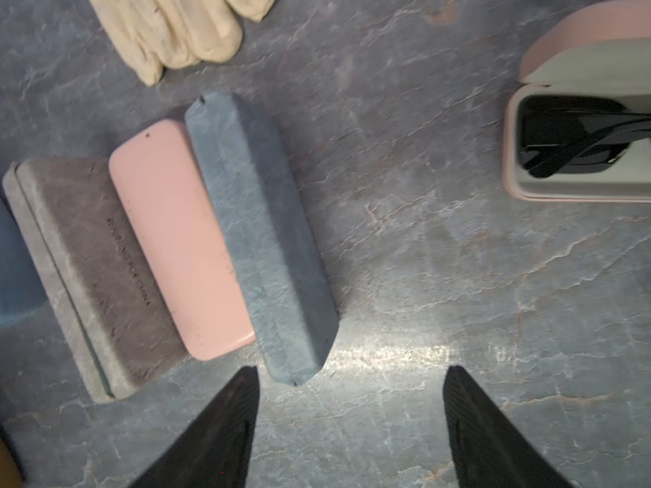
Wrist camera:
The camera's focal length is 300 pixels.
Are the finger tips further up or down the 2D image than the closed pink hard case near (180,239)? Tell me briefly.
The finger tips are further down in the 2D image.
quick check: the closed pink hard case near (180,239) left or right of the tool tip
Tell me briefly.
Left, judging by the image.
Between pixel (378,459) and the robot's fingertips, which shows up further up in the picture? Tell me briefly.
The robot's fingertips are further up in the picture.
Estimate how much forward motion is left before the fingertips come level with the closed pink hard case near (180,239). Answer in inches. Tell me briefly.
About 4.7 inches along the axis.
